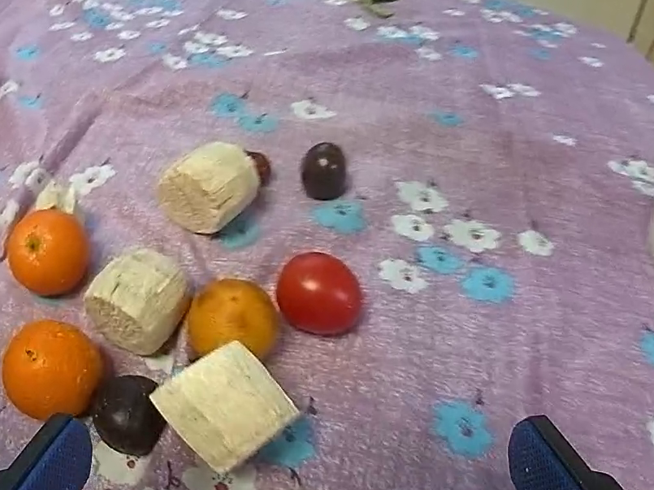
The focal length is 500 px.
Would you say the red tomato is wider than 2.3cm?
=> Yes
